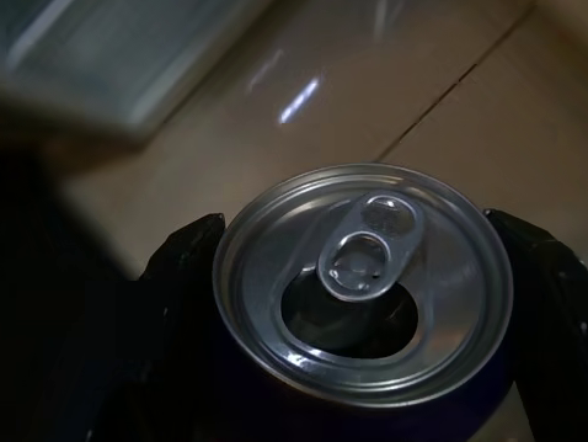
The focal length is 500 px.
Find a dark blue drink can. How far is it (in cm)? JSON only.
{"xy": [347, 378], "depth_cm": 7.0}
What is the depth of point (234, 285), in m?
0.082
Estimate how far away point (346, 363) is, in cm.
7.2
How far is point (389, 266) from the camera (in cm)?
8.1
